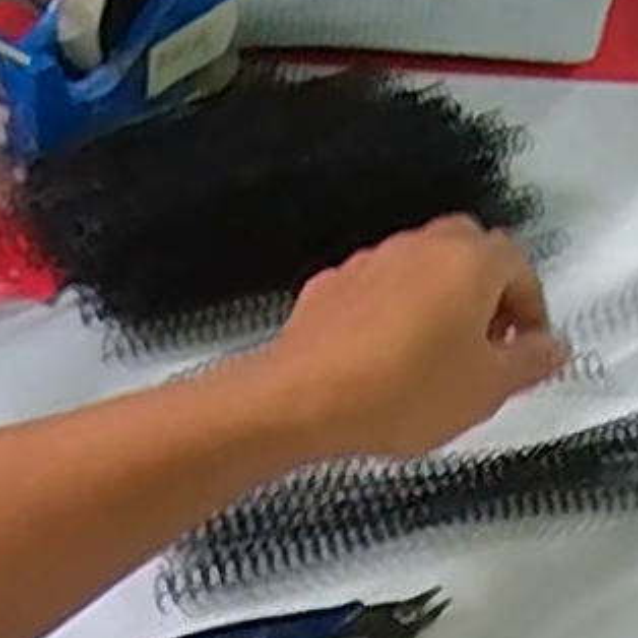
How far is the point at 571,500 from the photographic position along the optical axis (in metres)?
0.490

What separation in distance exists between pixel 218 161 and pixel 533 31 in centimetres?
26.3

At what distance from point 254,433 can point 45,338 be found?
0.206 m

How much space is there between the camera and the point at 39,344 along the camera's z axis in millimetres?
543

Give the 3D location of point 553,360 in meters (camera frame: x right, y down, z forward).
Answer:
(0.084, 0.015, 0.441)

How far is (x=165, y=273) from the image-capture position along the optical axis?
1.771ft

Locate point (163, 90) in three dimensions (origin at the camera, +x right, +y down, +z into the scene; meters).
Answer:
(-0.078, -0.115, 0.634)

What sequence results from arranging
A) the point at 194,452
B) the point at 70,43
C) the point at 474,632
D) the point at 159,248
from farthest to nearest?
the point at 70,43
the point at 159,248
the point at 474,632
the point at 194,452

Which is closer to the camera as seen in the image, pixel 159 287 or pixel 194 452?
pixel 194 452

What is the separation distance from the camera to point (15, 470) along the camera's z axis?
13.94 inches

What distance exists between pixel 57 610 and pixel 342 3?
1.395 feet

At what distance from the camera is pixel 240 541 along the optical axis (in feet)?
1.522

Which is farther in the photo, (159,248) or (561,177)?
(561,177)

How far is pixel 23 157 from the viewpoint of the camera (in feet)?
1.892

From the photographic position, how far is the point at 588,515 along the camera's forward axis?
48.8 centimetres

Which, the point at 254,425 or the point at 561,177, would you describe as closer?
the point at 254,425

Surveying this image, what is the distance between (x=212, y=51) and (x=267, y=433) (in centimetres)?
33.6

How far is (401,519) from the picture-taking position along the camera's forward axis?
0.476 m

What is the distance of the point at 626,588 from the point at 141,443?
0.211 m

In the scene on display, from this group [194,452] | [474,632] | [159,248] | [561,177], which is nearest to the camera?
[194,452]

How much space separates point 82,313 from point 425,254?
0.627ft

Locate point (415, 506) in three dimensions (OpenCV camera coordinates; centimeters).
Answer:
(3.7, 7.3, 48.0)

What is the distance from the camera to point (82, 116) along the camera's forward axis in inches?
22.92
